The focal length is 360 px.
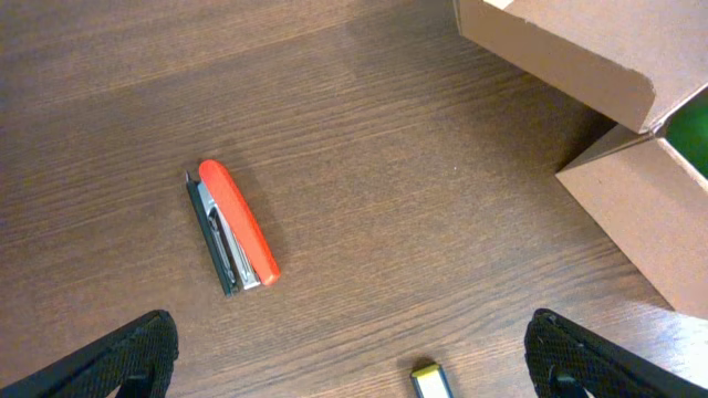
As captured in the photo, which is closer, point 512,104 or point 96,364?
point 96,364

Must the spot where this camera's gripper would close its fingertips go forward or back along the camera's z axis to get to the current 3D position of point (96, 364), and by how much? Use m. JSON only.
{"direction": "back", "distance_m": 0.028}

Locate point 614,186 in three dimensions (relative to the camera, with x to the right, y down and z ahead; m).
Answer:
(0.166, -0.009, 0.227)

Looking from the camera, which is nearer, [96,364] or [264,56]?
[96,364]

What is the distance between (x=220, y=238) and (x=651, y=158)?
0.906 feet

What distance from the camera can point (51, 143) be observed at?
30.4cm

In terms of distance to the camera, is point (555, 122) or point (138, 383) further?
point (555, 122)

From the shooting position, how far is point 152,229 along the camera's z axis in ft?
0.950

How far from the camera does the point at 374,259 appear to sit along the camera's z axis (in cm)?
27.8

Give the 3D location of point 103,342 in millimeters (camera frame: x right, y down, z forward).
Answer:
(-52, 29, 73)

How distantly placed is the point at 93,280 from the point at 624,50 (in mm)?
398

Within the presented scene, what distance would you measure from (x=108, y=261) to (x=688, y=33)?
41.6 cm

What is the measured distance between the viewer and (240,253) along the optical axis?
268 mm

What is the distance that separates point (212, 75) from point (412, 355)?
279 mm

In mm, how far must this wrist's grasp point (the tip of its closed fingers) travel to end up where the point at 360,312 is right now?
186

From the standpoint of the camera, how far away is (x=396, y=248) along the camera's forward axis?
0.278m

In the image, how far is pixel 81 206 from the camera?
295 mm

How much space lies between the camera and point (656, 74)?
0.185m

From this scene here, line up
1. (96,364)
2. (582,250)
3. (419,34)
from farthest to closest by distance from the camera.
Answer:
(419,34)
(582,250)
(96,364)

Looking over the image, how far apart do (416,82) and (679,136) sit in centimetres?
20.6

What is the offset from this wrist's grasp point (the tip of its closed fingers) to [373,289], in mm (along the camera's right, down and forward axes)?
(15, 34, 180)

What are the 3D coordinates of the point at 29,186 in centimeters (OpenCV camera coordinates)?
(-27.4, -1.2, 30.0)

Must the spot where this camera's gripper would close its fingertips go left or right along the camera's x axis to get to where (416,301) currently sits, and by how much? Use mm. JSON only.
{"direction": "right", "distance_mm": 48}

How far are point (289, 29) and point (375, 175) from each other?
0.485ft

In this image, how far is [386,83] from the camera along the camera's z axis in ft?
0.972

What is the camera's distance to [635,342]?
262 mm

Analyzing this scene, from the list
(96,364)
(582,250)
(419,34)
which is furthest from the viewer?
(419,34)
